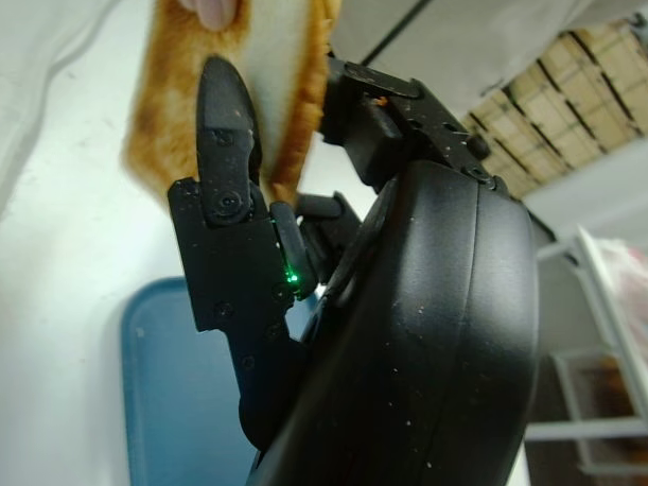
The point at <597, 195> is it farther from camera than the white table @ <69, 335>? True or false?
True
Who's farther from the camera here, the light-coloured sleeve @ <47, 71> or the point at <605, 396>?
The point at <605, 396> is more distant.
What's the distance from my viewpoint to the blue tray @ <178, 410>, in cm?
The blue tray @ <178, 410> sits about 20.8cm away.
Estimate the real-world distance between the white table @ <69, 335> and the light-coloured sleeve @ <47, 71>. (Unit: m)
Looks like 0.219m.
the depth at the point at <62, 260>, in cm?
It's roughly 20.3cm from the lens.
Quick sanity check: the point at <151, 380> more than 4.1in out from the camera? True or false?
True
